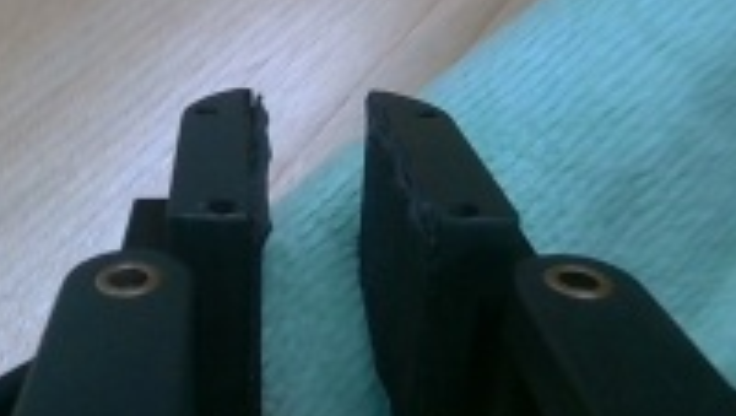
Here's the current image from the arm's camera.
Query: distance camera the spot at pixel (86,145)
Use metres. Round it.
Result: approx. 0.13 m
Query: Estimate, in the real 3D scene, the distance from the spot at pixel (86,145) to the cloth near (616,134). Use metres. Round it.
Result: approx. 0.09 m
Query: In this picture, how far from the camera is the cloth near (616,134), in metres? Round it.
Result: approx. 0.14 m
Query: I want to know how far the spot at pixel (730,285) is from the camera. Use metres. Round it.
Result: approx. 0.13 m
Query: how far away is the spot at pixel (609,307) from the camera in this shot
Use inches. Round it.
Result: approx. 3 in
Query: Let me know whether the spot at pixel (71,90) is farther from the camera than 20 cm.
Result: no
